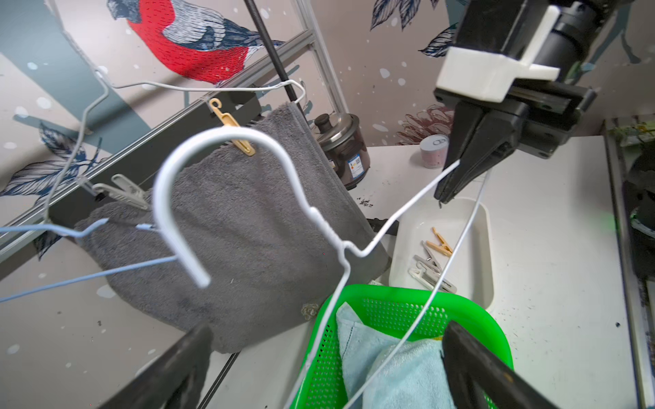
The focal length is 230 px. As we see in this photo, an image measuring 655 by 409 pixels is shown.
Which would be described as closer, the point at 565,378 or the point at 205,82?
the point at 565,378

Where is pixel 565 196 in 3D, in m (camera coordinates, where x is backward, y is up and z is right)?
(-0.464, 0.007, 0.484)

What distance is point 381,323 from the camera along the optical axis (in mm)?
411

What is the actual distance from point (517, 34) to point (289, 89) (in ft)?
1.362

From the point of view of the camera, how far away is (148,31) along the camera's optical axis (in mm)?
497

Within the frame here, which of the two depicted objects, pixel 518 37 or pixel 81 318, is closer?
pixel 518 37

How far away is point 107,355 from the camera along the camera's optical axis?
48.9 cm

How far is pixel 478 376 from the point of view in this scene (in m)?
0.074

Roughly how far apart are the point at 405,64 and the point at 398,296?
630 mm

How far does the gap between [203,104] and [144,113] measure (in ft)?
0.403

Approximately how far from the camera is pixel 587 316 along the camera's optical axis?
0.333 metres

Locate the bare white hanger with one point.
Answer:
(227, 132)

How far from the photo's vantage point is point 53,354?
0.430m

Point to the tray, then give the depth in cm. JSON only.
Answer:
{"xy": [478, 261], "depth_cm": 44.4}

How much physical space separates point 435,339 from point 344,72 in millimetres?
799

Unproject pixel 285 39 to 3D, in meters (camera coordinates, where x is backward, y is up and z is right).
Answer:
(-0.734, 0.479, -0.131)

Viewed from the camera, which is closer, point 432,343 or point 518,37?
point 518,37

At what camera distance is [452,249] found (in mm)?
469

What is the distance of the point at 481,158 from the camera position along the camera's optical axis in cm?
18.5
